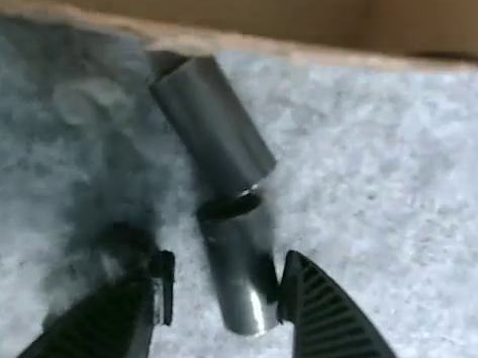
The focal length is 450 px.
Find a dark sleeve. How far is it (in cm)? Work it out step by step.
Location: (236, 276)
Edges: (229, 200), (262, 334)
Size in pixels = √((262 − 229)² + (334 − 200)²) = 138 px
Real size ≈ 3.8 cm
Depth = focal length × real size ÷ size in pixels = 450 × 3.8 ÷ 138 = 12.4 cm
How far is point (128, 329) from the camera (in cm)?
9.7
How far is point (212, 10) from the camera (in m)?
0.113
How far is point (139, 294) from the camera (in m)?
0.107
